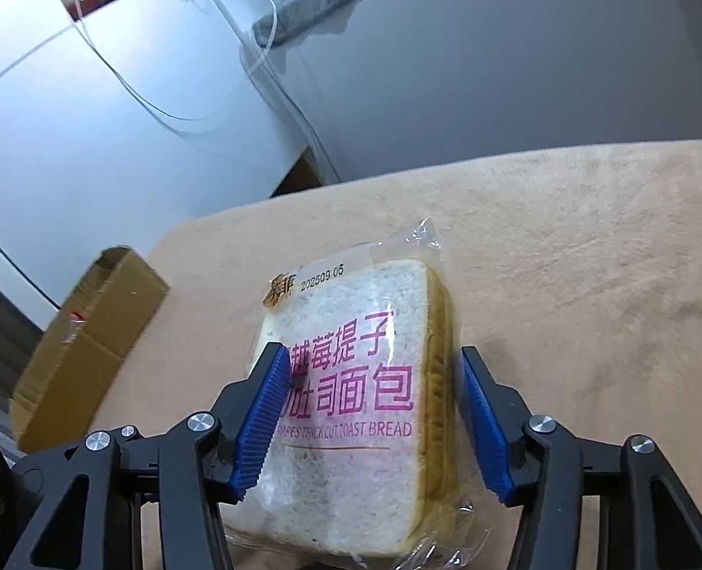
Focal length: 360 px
Estimate depth: point (672, 284). Answer in centimeters. A rough figure will do. Don't use digits.

twelve centimetres

quick check: point (378, 255) or point (315, 128) closer to cam?

point (378, 255)

Estimate how far point (593, 337) lies from point (315, 128) in the physical scene. Answer in centimeters. A rough figure will do. Don't use digits.

seventy-seven centimetres

Where along the depth axis is point (533, 425), counting from the camera (centimeters)? A rough figure will do. Don't use digits.

seven centimetres

